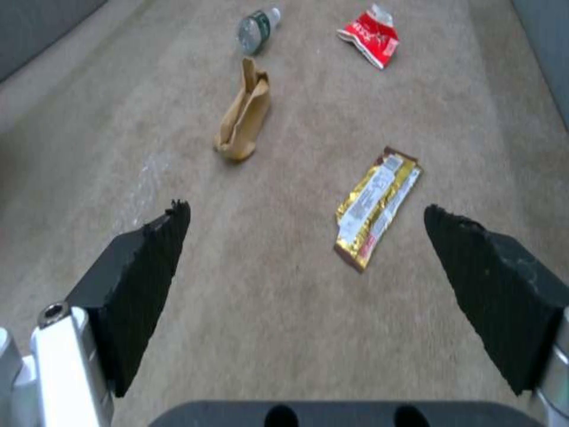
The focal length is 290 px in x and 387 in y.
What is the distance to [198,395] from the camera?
0.335 meters

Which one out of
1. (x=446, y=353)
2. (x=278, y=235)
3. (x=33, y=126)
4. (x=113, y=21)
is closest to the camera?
(x=446, y=353)

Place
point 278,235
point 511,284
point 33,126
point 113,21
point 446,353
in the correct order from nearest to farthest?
point 511,284
point 446,353
point 278,235
point 33,126
point 113,21

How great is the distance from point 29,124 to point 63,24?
33.4 centimetres

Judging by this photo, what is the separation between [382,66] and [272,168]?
34.4 centimetres

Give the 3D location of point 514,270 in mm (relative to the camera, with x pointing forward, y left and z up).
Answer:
(80, -64, -11)

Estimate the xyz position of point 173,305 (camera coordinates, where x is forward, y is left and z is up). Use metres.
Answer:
(0.391, 0.153, -0.091)

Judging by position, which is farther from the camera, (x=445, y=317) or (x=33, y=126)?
(x=33, y=126)

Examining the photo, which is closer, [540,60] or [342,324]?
[342,324]

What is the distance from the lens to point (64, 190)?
20.14 inches

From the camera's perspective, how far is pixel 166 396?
1.100 feet

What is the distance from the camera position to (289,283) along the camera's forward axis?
1.321ft

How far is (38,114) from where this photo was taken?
631 millimetres

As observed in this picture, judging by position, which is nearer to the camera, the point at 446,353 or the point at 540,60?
the point at 446,353

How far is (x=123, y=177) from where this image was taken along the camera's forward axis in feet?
1.710

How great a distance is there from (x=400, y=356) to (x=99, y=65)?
0.832 meters

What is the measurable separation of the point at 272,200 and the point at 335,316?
0.590 feet

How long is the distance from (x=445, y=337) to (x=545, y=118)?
1.468 feet

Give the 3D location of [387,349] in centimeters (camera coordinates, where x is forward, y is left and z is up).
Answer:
(35.3, -12.4, -12.3)

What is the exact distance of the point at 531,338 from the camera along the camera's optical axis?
7.5 cm

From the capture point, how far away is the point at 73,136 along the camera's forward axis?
58.8 centimetres

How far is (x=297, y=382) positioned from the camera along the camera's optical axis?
33.7cm

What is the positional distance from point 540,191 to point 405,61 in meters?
0.351
